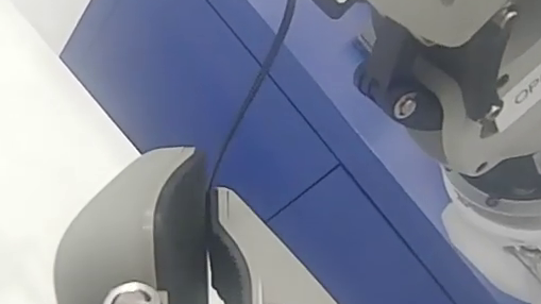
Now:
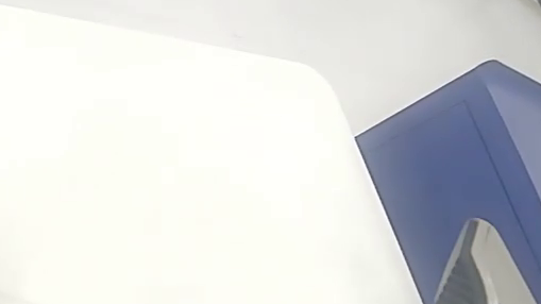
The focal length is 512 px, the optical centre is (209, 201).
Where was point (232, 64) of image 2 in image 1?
out of view
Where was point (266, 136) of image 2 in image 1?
out of view
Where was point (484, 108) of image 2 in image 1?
out of view
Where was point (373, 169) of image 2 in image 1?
[99, 65]
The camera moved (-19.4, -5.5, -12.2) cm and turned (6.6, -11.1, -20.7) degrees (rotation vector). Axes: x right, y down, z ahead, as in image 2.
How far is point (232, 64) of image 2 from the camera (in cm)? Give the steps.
In image 1: out of view, so can't triangulate
Estimated depth ≈ 53.0 cm
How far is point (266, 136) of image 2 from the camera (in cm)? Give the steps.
In image 1: out of view, so can't triangulate
Estimated depth ≈ 52.0 cm
